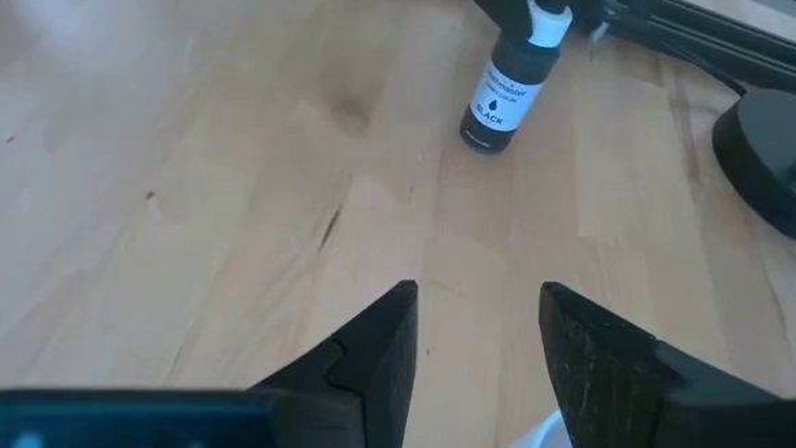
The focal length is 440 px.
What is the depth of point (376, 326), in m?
0.08
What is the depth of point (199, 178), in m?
0.23
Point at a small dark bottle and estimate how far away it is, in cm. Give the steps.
Pixel: (522, 62)
Opposite edges: (492, 56), (542, 84)
Size in the image = sqrt((542 - 492)^2 + (84 - 56)^2) = 57 px
Physical size ≈ 3.2 cm
Depth = focal length * physical size / size in the image = 440 * 3.2 / 57 = 24.7 cm
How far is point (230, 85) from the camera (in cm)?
26.8
